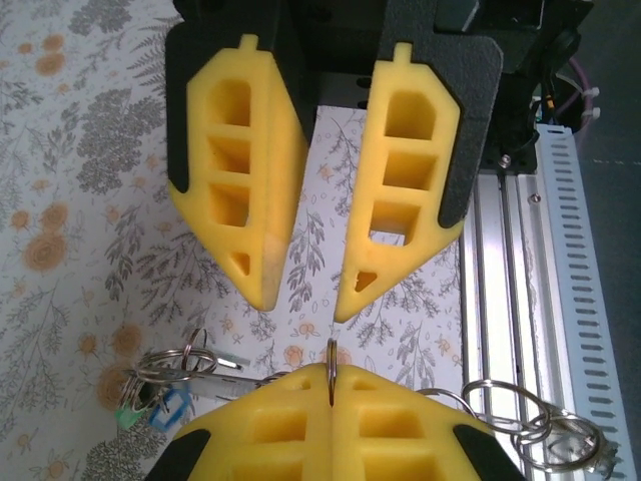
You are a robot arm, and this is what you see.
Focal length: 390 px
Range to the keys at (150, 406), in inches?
13.4 in
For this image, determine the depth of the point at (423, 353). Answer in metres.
0.353 m
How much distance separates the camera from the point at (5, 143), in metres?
0.472 m
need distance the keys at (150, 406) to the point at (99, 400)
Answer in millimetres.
51 mm
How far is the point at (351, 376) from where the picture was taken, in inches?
3.3 in
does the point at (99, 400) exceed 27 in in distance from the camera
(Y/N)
N
